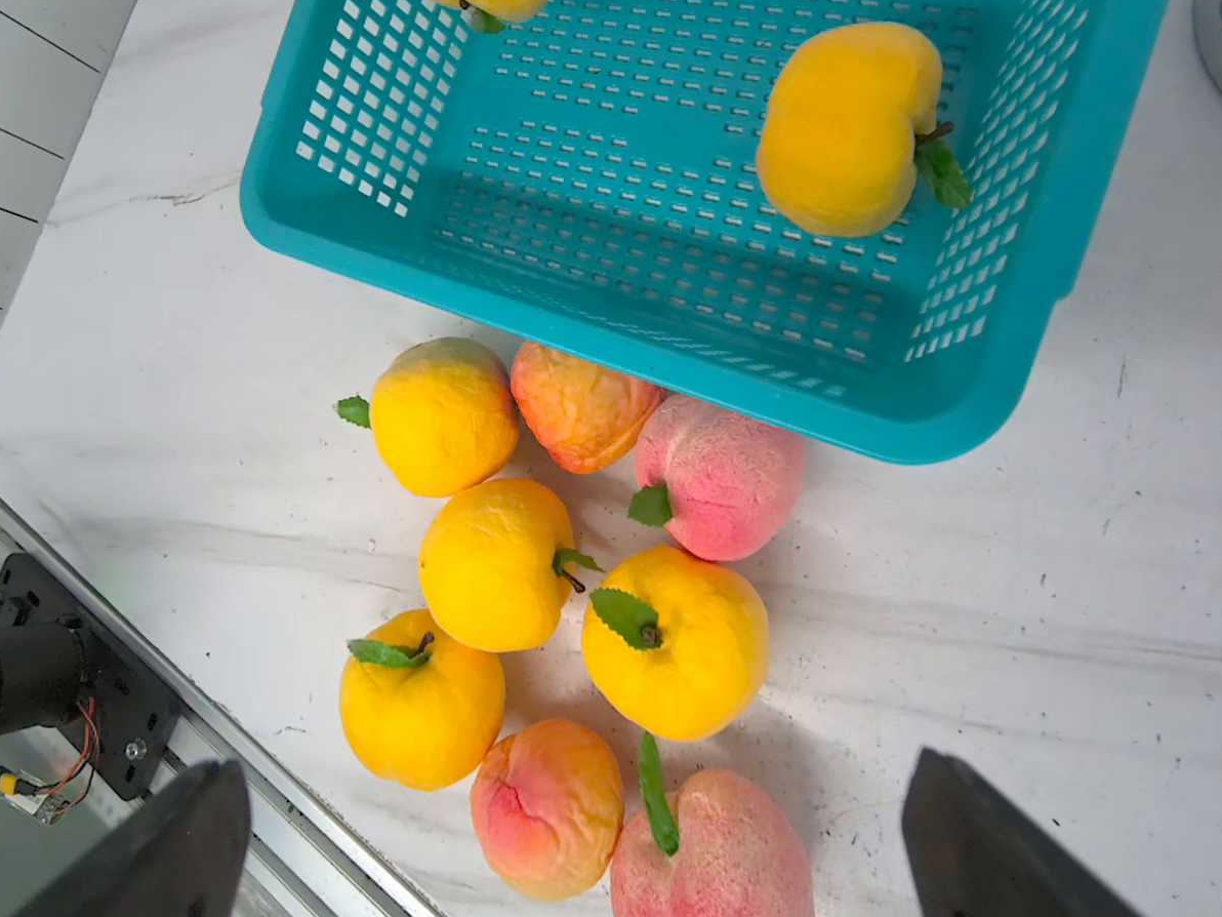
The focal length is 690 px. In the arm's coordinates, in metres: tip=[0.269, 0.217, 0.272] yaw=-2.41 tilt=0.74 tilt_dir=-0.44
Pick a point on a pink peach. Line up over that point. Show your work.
Pink peach: at (545, 782)
Going straight down, the gripper lands at: (738, 648)
Offset right in the image ≈ -0.085 m
Offset up in the image ≈ -0.056 m
Image right, in the arm's axes = (cos(yaw), sin(yaw)) = (cos(-2.41), sin(-2.41)) = (-0.744, -0.668)
Image up, in the arm's axes = (-sin(yaw), cos(yaw)) = (0.668, -0.744)
Move = offset right × image right + offset up × image up = -0.085 × (-0.744, -0.668) + (-0.056) × (0.668, -0.744) = (0.026, 0.098) m
New position = tip + move = (0.269, 0.217) + (0.026, 0.098) = (0.295, 0.315) m
Length of the move = √(0.026² + 0.098²) = 0.101 m
Lined up before the move (within 0.02 m)? 0.101 ≥ 0.02, so no
